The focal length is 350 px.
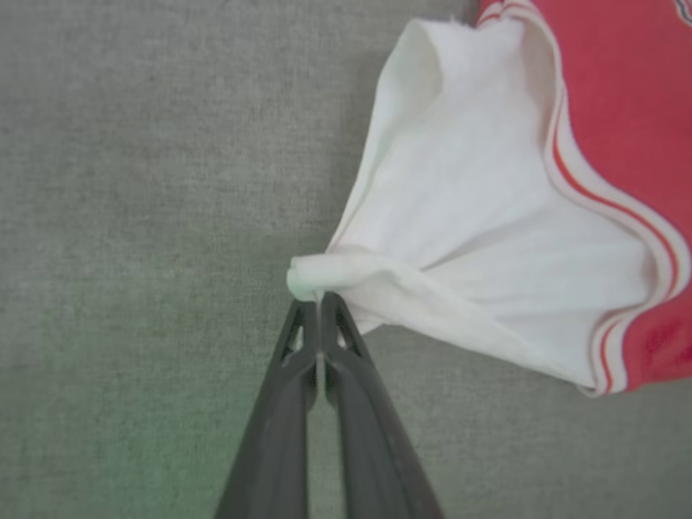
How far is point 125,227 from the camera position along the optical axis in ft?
0.344

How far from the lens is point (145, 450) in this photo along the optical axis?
105mm

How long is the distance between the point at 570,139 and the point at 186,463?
170 millimetres

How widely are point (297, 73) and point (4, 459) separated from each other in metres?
0.153

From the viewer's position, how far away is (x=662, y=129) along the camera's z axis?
0.141 meters

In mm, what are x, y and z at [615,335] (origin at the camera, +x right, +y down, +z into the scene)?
(95, 27, 130)

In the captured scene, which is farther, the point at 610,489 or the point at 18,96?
the point at 610,489

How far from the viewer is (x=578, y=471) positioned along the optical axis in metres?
0.133

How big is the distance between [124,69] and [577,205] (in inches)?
6.39

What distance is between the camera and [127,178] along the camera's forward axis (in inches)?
4.16

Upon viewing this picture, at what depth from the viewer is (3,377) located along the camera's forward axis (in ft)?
0.319

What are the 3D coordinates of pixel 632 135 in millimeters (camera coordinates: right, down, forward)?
(109, -47, 137)

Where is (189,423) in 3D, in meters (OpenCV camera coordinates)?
(-0.048, 0.051, 0.107)

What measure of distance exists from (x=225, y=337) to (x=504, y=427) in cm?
10.0

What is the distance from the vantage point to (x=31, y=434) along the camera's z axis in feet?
0.323

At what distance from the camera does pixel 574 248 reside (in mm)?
128

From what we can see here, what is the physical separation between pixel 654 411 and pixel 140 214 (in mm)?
198

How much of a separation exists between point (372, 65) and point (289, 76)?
3.0cm

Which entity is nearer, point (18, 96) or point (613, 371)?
point (18, 96)

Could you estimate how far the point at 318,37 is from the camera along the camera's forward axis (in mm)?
122
